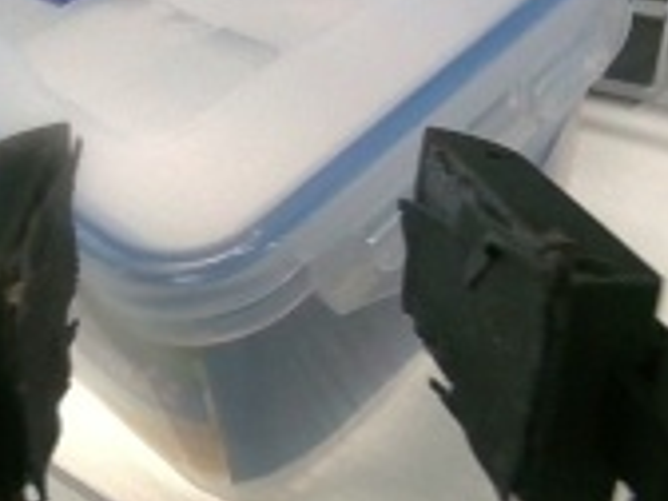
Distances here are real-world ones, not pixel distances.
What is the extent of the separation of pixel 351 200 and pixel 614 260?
90 mm

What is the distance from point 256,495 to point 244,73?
3.72 inches

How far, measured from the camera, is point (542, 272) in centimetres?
7.8

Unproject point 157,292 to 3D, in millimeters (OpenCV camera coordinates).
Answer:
(-31, 7, 151)

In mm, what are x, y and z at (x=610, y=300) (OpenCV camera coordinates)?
(22, 4, 77)

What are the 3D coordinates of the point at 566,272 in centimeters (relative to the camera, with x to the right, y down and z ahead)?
(1.9, 0.2, 7.7)

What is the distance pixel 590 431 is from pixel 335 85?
4.58 inches

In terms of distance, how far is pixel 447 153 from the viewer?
9.7 centimetres

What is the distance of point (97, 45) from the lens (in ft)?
0.655

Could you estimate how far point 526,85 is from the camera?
20.3 centimetres

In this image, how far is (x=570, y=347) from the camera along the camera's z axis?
0.079 metres

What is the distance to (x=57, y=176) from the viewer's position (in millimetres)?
88

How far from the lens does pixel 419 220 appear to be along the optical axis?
10.7 centimetres

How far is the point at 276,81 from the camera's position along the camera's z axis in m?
0.187

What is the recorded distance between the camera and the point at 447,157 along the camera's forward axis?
0.097m

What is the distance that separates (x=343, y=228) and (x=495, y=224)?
0.081 m
